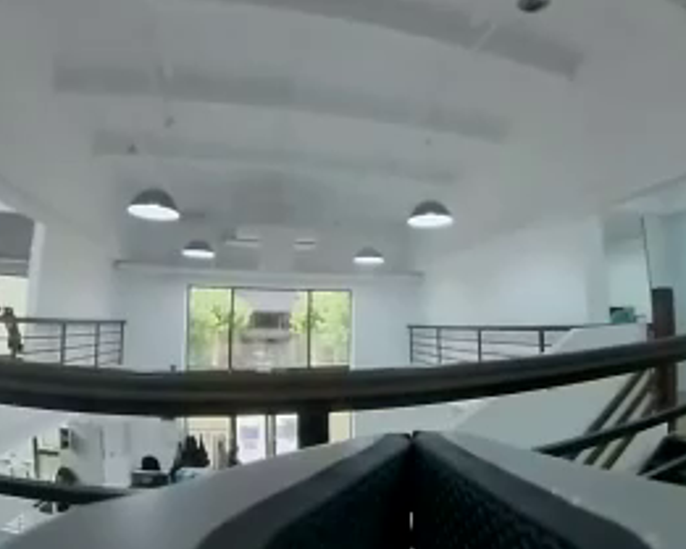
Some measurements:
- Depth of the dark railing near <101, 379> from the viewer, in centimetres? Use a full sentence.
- The range from the camera to the dark railing near <101, 379> is 68 centimetres.
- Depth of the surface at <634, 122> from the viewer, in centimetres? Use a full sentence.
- The range from the camera to the surface at <634, 122> is 295 centimetres.
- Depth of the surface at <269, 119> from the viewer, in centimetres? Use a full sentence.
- The range from the camera to the surface at <269, 119> is 467 centimetres.
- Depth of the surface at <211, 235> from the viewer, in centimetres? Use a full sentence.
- The range from the camera to the surface at <211, 235> is 716 centimetres.
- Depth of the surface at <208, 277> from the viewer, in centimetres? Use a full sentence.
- The range from the camera to the surface at <208, 277> is 743 centimetres.
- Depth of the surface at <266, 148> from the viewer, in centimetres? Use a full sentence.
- The range from the camera to the surface at <266, 148> is 528 centimetres.
